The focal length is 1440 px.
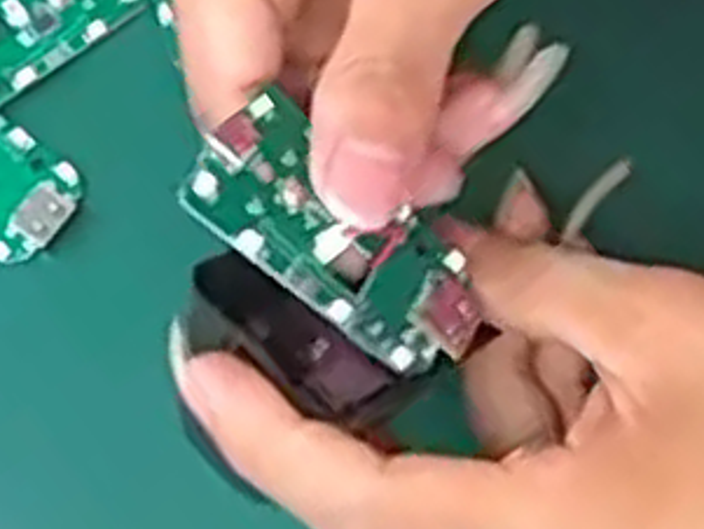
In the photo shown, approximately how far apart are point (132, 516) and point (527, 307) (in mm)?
120

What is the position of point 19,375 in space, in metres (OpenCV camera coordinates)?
(-0.080, 0.026, 0.364)

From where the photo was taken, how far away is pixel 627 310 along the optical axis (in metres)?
0.281

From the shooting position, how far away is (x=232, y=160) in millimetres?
273

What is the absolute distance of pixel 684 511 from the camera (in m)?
0.256

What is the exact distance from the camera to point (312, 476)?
0.833 feet

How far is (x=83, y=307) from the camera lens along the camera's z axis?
0.368m

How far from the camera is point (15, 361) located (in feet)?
1.198

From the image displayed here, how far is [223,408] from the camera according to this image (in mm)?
262

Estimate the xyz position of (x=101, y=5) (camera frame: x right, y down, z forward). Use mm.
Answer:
(-67, -69, 388)

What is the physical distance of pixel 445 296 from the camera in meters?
0.289

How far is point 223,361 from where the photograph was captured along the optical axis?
0.265m

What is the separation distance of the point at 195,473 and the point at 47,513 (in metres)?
0.035

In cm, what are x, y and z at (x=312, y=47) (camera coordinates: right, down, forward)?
(-0.9, -4.6, 30.8)
